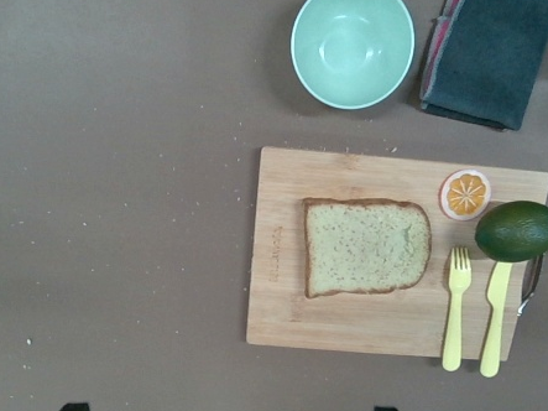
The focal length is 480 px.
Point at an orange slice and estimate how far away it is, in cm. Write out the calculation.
Pixel: (466, 188)
Opposite edges: (440, 194), (490, 194)
Apparent size = 490 − 440 = 50 px
Physical size ≈ 5.6 cm
Distance from the camera = focal length × physical size ÷ apparent size = 480 × 5.6 ÷ 50 = 53.8 cm
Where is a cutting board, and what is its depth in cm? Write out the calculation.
Pixel: (401, 322)
Opposite edges: (390, 354), (405, 160)
Apparent size = √((405 − 390)² + (354 − 160)²) = 195 px
Physical size ≈ 23.6 cm
Distance from the camera = focal length × physical size ÷ apparent size = 480 × 23.6 ÷ 195 = 58.1 cm
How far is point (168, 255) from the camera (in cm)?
57.1
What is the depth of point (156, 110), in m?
0.527
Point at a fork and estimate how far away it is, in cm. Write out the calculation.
Pixel: (458, 263)
Opposite edges: (452, 371), (462, 247)
Apparent size = √((462 − 452)² + (371 − 247)²) = 124 px
Physical size ≈ 15.5 cm
Distance from the camera = focal length × physical size ÷ apparent size = 480 × 15.5 ÷ 124 = 60.0 cm
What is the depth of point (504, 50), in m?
0.494
